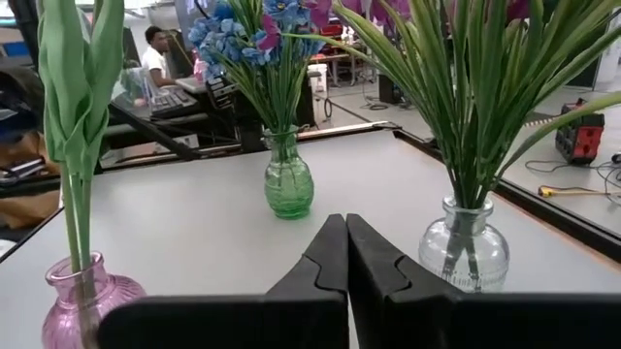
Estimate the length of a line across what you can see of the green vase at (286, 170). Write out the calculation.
Physical size: about 12.5 cm
Opposite edges: (280, 133), (294, 218)
Size in the image = sqrt((294 - 280)^2 + (218 - 133)^2) = 86 px
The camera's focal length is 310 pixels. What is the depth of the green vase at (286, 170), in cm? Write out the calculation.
Distance = focal length * physical size / size in the image = 310 * 12.5 / 86 = 45.1 cm
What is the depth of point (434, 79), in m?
0.204
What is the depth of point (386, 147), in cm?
71.3
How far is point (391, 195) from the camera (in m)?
0.501
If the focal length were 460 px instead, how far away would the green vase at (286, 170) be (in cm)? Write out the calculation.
Distance = focal length * physical size / size in the image = 460 * 12.5 / 86 = 66.9 cm
